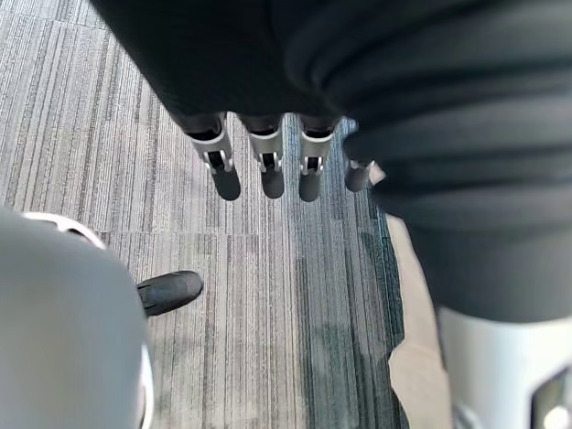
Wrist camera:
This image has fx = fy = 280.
depth reading for pixel (x=19, y=262): 15 cm
measured depth of pixel (x=355, y=183): 16 cm
depth to pixel (x=313, y=348): 56 cm
pixel (x=214, y=189) distance from lens: 59 cm
pixel (x=107, y=241) depth estimate: 51 cm
d_depth(pixel (x=106, y=235), pixel (x=534, y=406)): 45 cm
pixel (x=534, y=406) ↔ pixel (x=355, y=183) distance: 12 cm
